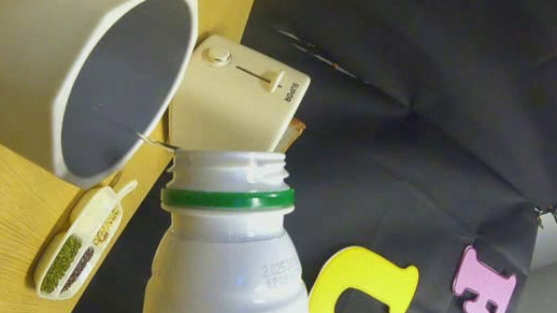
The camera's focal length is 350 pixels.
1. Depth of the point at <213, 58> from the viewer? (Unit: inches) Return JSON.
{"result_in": 17.2}
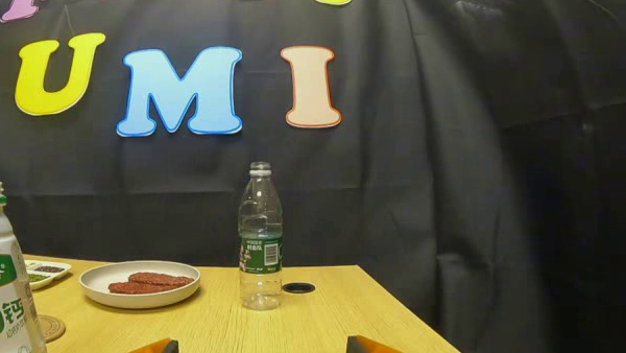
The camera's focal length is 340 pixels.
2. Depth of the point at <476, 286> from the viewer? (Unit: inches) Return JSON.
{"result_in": 31.0}
